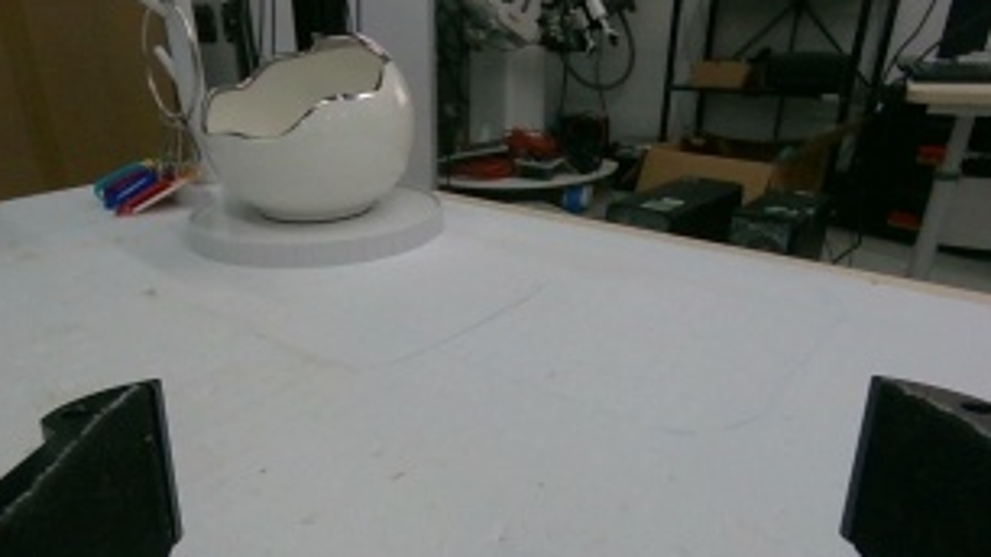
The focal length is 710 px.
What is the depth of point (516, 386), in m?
0.274
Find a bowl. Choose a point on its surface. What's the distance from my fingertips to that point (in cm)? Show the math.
Where the fingertips would meet: at (489, 419), depth ≈ 11.2 cm
Bowl: at (312, 124), depth ≈ 39.1 cm
Ahead = object depth - fingertip depth = 39.1 - 11.2 = 27.9 cm
Right of the fingertips ≈ -7.6 cm
Down from the fingertips ≈ -14.7 cm
Distance = sqrt(ahead^2 + right^2 + down^2) = sqrt(27.9^2 + (-7.6)^2 + (-14.7)^2) = 32.4 cm
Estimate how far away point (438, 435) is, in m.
0.244
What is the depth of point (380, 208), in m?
0.469
